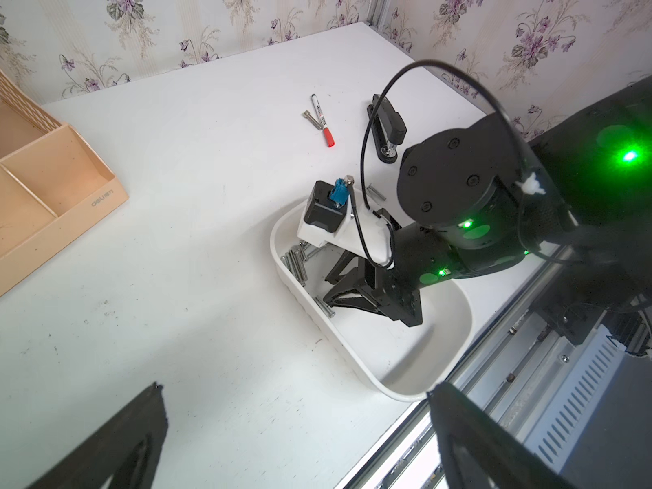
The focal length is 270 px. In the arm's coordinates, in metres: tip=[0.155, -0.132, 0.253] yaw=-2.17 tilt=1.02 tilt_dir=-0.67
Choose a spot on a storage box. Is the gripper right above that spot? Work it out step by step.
Storage box: pixel (16, 186)
Spot straight below the gripper: (274, 411)
Gap right in the image ~ -0.321 m
Gap up in the image ~ 0.216 m
Image right, in the arm's axes = (cos(yaw), sin(yaw)) = (cos(-2.17), sin(-2.17)) = (-0.564, -0.826)
Image up, in the arm's axes = (-sin(yaw), cos(yaw)) = (0.826, -0.564)
Move = gap right * image right + gap up * image up = -0.321 * (-0.564, -0.826) + 0.216 * (0.826, -0.564) = (0.359, 0.143) m
Target = tip + move = (0.155, -0.132) + (0.359, 0.143) = (0.514, 0.011) m
Length of the move = sqrt(0.359**2 + 0.143**2) = 0.386 m
Lined up (within 0.02 m)? 0.386 >= 0.02, so no
